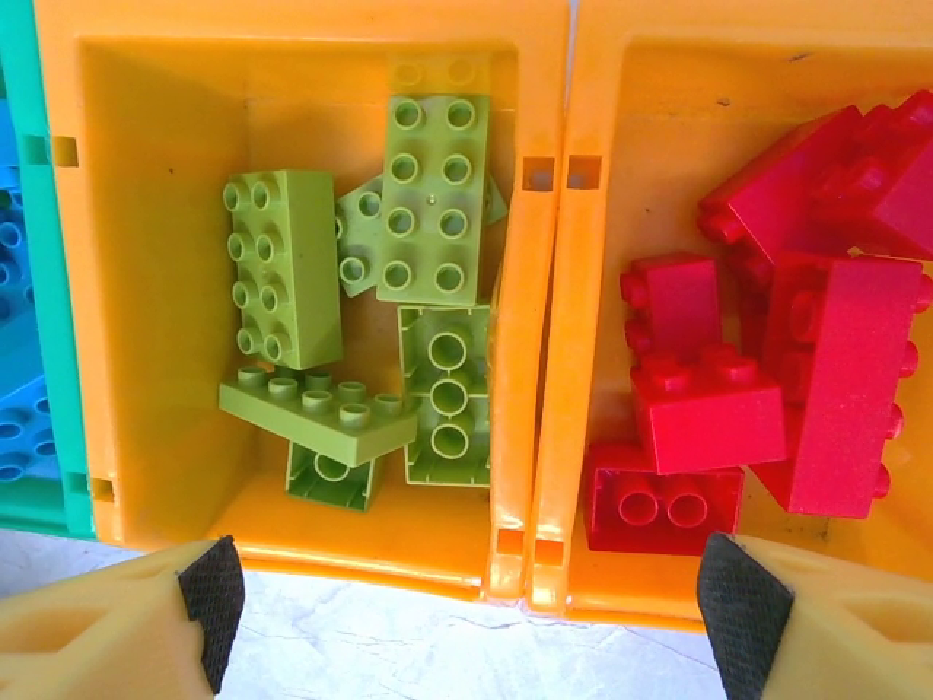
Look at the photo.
Q: From the lime green lego brick at pixel column 283, row 241, in which camera directions and by how much does the red lego at pixel column 707, row 414 lie? Left/right, up/down, forward/back please.
A: Right by 115 mm, down by 50 mm, back by 39 mm
Q: Considering the gripper fingers open to 60 mm, is the lime green lego brick at pixel column 283, row 241 narrow enough to fit between them? Return a boolean.
A: True
Q: From the red lego at pixel column 707, row 414, is the orange bin at pixel column 177, row 95 down or up in the frame?
A: Up
Q: Which horizontal direction in the frame leads the orange bin at pixel column 177, row 95 to the red lego at pixel column 707, row 414?
A: Right
